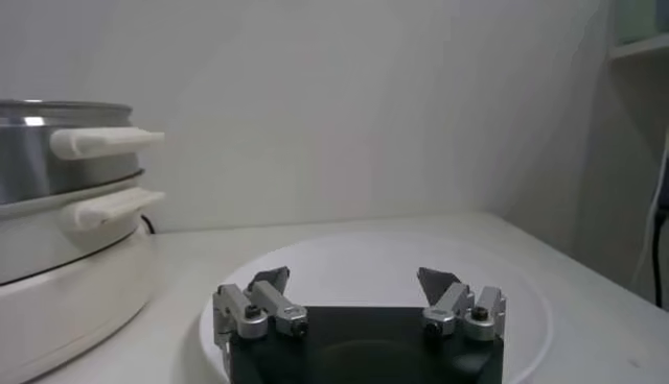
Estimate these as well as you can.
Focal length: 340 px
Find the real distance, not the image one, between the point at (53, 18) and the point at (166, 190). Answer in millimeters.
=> It comes to 339 millimeters.
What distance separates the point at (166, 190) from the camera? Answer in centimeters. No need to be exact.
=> Around 63 centimeters.
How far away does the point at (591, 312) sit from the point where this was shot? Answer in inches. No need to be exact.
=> I'd estimate 13 inches.
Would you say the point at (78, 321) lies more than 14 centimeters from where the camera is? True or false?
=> True.
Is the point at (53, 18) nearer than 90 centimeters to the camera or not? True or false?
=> True.
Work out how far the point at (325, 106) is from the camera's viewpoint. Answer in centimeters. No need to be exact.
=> About 61 centimeters from the camera.
